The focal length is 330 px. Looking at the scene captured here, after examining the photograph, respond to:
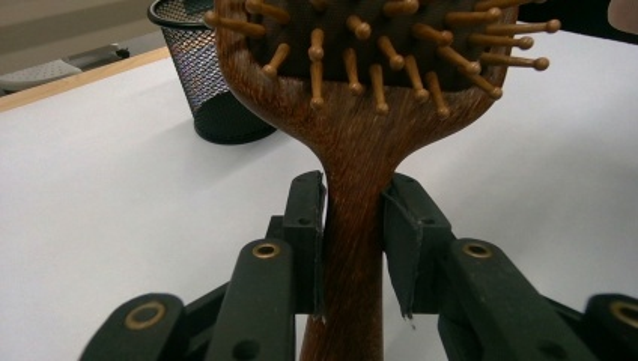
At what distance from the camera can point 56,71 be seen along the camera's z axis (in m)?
1.53

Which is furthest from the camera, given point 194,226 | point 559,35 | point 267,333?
point 559,35

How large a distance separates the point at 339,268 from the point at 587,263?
0.547 feet

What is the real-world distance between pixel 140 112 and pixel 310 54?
295 mm

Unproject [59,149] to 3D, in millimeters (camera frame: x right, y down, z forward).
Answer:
(-222, -27, 276)

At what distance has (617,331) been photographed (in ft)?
0.17

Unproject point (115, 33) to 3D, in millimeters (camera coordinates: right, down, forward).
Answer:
(-775, -557, 1228)

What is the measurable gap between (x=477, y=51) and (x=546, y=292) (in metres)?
0.14

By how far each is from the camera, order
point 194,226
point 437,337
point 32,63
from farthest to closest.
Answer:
point 32,63, point 194,226, point 437,337

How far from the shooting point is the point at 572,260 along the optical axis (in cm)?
17.8

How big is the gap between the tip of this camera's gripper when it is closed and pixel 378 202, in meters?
0.02

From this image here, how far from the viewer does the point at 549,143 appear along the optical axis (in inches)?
9.78

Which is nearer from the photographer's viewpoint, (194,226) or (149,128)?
(194,226)

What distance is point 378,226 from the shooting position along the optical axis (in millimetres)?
91

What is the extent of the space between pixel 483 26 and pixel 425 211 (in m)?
0.05

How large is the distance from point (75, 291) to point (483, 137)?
293 mm

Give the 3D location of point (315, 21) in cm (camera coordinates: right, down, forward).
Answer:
(-0.1, -3.9, 7.9)

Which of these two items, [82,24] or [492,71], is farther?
[82,24]

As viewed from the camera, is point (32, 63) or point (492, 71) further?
point (32, 63)

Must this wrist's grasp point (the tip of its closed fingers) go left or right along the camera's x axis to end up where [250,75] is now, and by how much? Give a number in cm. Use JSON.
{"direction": "left", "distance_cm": 2.7}

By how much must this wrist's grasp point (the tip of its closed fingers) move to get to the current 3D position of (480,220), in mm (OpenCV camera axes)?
(90, 17, 88)

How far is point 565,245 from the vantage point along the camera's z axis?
18.5cm

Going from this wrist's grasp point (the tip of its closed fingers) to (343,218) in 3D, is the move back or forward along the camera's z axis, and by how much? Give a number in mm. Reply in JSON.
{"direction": "back", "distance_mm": 24}

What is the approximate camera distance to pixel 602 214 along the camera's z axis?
199mm

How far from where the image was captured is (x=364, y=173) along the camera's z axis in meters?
0.09

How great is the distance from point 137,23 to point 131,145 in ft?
4.16

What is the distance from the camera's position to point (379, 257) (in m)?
0.09
